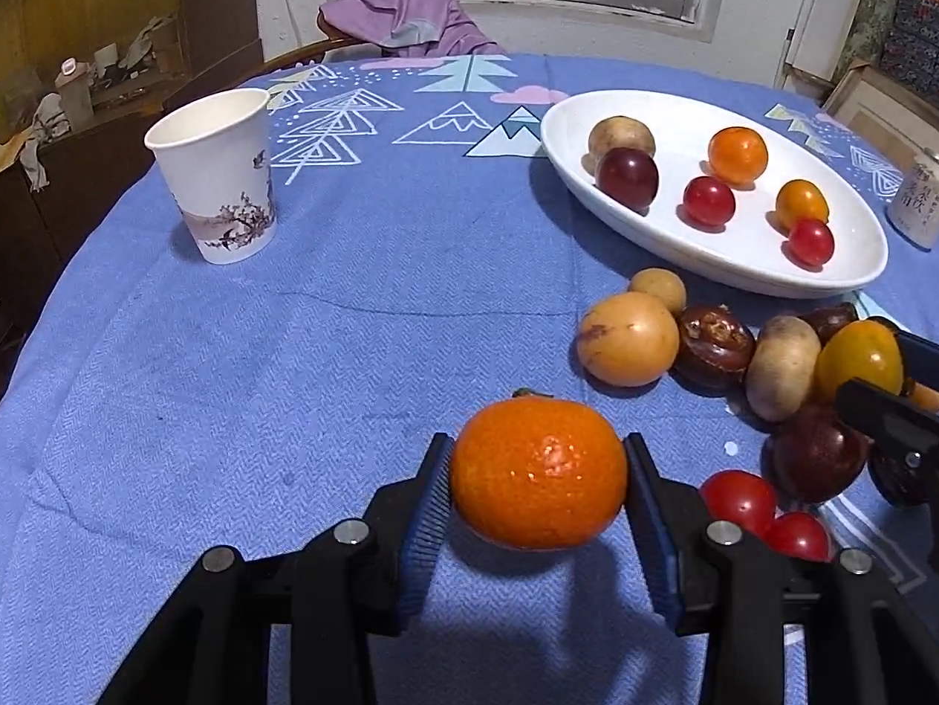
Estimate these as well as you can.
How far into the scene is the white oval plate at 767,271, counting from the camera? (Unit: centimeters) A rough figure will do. ~19 cm
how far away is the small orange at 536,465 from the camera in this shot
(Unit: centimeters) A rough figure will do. ~9 cm
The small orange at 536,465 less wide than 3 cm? No
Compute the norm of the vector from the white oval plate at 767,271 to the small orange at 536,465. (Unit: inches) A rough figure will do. ~6 in
